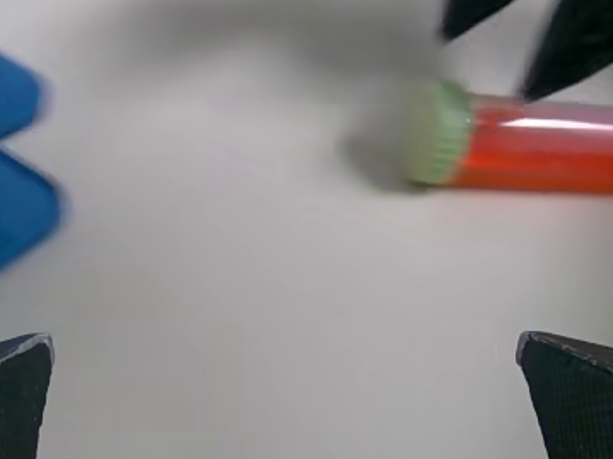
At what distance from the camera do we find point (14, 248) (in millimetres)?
185

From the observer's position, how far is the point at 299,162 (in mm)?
241

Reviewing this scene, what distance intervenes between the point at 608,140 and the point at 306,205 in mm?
105

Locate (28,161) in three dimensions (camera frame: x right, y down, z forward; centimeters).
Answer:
(-9.2, -2.3, 21.8)

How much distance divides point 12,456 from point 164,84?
0.658 ft

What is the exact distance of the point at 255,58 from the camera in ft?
0.928

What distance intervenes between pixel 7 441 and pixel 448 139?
181 millimetres

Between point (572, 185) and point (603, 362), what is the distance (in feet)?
0.579

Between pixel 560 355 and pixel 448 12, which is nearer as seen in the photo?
pixel 560 355

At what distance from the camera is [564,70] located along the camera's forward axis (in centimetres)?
22.3

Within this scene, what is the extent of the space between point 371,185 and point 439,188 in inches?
0.96

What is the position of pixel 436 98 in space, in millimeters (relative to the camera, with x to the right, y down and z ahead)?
(42, -42, 233)

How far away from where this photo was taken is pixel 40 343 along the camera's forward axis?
3.55 inches

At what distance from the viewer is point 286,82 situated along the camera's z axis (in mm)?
274

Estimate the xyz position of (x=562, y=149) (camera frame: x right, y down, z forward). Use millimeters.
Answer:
(84, -26, 239)

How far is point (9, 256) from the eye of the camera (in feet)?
0.603

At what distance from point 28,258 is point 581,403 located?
0.155m

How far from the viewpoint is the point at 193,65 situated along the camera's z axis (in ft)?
0.892

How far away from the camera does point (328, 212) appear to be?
22.6cm
